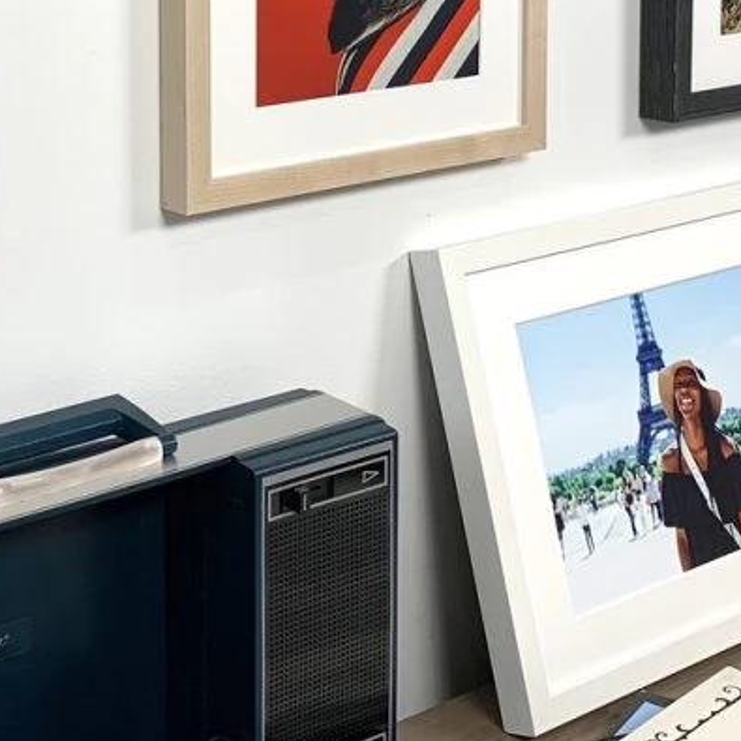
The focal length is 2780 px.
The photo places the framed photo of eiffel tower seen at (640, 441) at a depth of 1.9 m.
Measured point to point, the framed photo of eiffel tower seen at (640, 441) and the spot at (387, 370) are 0.2 m apart.
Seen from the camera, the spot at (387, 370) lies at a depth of 1.9 m.
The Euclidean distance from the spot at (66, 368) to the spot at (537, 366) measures 0.4 m.
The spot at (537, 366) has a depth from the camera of 1.9 m.
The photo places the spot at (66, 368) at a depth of 1.7 m.
